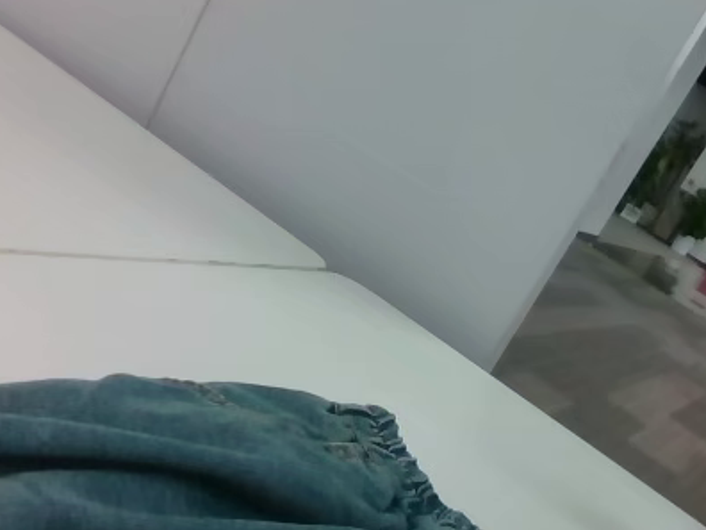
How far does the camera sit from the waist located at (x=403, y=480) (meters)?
0.474 m
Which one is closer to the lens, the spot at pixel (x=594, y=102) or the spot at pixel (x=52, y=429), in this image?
The spot at pixel (x=52, y=429)
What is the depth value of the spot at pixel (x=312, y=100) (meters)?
0.940 m
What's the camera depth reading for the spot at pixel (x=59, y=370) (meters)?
0.464 m
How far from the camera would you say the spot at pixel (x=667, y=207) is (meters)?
5.545 m
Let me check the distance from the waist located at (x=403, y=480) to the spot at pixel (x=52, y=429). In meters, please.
0.189 m
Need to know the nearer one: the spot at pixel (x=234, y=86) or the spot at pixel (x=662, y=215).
The spot at pixel (x=234, y=86)
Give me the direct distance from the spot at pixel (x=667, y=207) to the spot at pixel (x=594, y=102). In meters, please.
4.929 m
